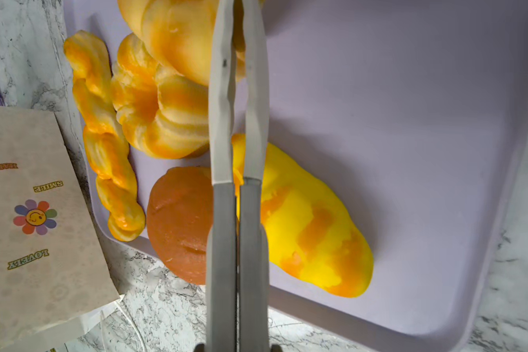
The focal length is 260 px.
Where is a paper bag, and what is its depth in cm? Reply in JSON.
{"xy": [30, 276], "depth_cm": 28.5}
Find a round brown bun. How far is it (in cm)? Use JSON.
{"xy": [179, 209], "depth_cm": 19.5}
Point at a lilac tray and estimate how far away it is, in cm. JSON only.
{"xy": [404, 70], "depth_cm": 13.6}
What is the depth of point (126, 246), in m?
0.316
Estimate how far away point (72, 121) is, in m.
0.354
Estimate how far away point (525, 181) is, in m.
0.122
